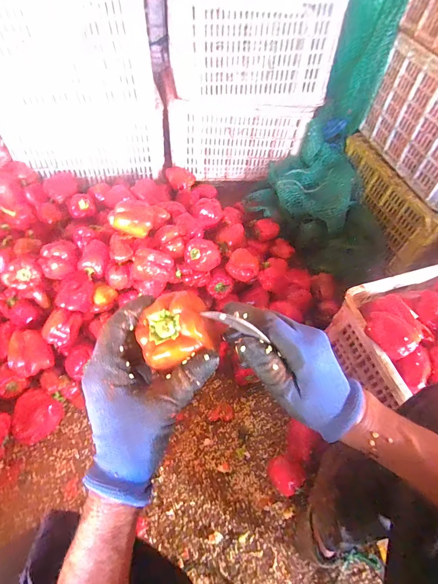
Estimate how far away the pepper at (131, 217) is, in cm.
82.8
